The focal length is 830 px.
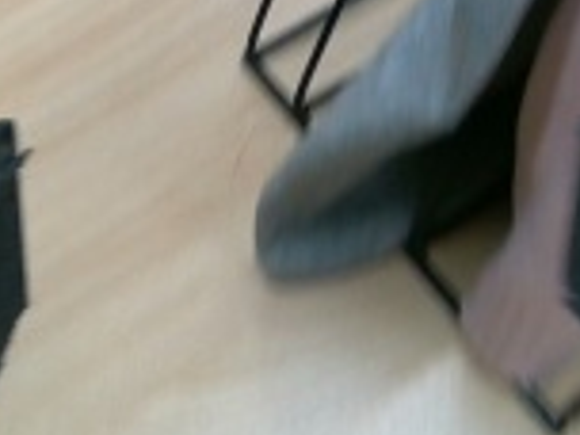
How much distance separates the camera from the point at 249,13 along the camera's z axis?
310 millimetres

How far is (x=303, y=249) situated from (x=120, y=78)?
3.97 inches

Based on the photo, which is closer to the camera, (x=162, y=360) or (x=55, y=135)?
(x=162, y=360)

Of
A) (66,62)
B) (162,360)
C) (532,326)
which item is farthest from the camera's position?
(66,62)

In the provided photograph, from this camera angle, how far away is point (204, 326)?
25.6 cm

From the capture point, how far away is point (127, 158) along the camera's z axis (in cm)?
28.4

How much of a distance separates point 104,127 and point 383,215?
105 mm

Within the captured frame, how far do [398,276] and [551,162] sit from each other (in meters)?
0.086

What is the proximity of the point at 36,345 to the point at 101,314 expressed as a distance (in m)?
0.022

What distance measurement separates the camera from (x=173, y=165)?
11.10 inches

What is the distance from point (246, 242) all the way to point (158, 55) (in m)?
0.085

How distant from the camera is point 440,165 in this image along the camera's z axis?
25.9 cm

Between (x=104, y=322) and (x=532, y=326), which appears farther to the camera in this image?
(x=104, y=322)

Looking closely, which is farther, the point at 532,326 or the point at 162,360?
the point at 162,360

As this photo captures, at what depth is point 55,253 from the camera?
26.9 centimetres

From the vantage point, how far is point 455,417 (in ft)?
0.789

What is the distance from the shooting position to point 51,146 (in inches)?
11.33

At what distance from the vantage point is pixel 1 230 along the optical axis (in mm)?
92

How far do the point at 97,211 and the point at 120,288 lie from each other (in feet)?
0.096

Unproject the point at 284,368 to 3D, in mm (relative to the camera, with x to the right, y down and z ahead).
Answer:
(-2, 43, 249)

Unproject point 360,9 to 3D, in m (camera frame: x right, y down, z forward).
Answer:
(0.026, -0.078, 0.307)

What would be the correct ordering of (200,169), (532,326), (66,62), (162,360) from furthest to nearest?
(66,62), (200,169), (162,360), (532,326)

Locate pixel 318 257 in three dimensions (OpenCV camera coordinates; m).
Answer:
(0.008, 0.012, 0.258)
